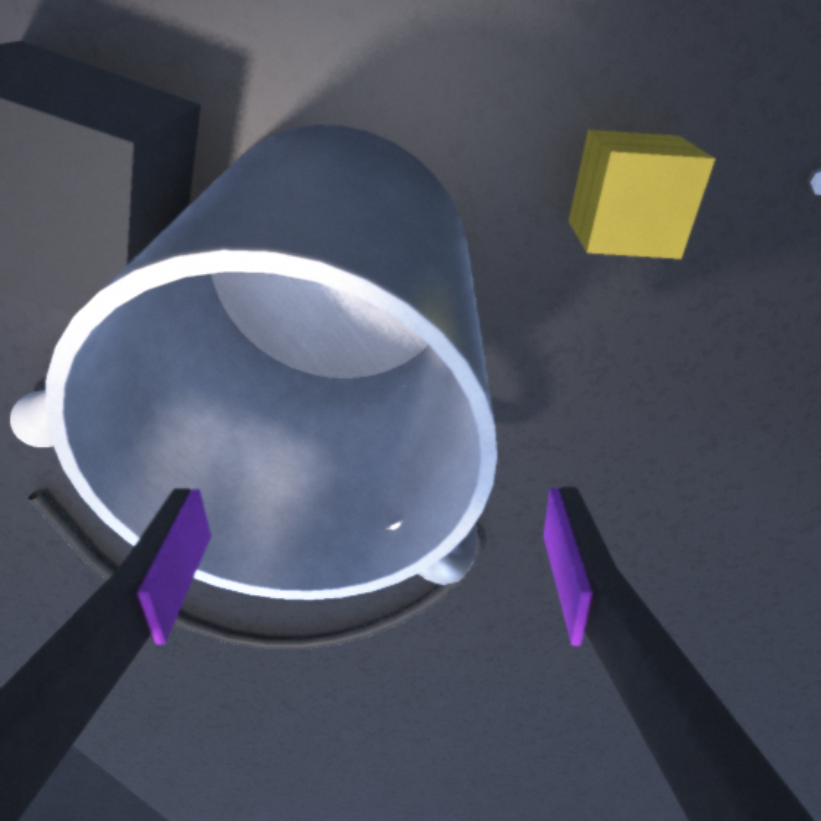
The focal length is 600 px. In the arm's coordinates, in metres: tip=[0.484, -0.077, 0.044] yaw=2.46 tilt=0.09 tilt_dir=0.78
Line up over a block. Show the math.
Block: pixel (84, 173)
Where the gripper would land: (393, 323)
Gap right in the picture ~ -0.064 m
Gap up in the picture ~ 0.060 m
Picture right, in the arm's axes = (cos(yaw), sin(yaw)) = (cos(2.46), sin(2.46)) = (-0.777, 0.630)
Picture up, in the arm's axes = (-sin(yaw), cos(yaw)) = (-0.630, -0.777)
Move = gap right * picture right + gap up * picture up = -0.064 * (-0.777, 0.630) + 0.060 * (-0.630, -0.777) = (0.012, -0.087) m
New position = tip + move = (0.484, -0.077) + (0.012, -0.087) = (0.496, -0.164) m
Length of the move = sqrt(0.012**2 + (-0.087)**2) = 0.088 m
Lined up before the move (within 0.02 m)? 0.088 >= 0.02, so no
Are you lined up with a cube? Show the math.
Cube: pixel (638, 194)
Where the gripper would land: (393, 323)
Gap right in the picture ~ 0.065 m
Gap up in the picture ~ 0.048 m
Picture right, in the arm's axes = (cos(yaw), sin(yaw)) = (cos(2.46), sin(2.46)) = (-0.777, 0.630)
Picture up, in the arm's axes = (-sin(yaw), cos(yaw)) = (-0.630, -0.777)
Move = gap right * picture right + gap up * picture up = 0.065 * (-0.777, 0.630) + 0.048 * (-0.630, -0.777) = (-0.081, 0.004) m
New position = tip + move = (0.484, -0.077) + (-0.081, 0.004) = (0.403, -0.073) m
Length of the move = sqrt((-0.081)**2 + 0.004**2) = 0.081 m
Lined up (within 0.02 m)? 0.081 >= 0.02, so no
